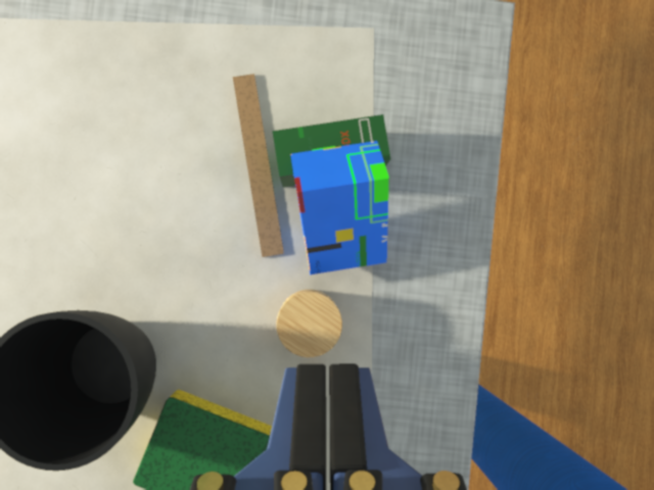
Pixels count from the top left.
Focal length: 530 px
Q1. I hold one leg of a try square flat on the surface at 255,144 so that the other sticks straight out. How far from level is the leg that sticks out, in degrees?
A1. Approximately 90 deg.

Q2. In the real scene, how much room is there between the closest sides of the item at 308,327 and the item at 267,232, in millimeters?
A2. Approximately 30 millimeters.

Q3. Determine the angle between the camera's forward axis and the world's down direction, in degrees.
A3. Approximately 3 deg.

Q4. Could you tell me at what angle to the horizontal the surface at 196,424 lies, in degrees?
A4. Approximately 0 deg.

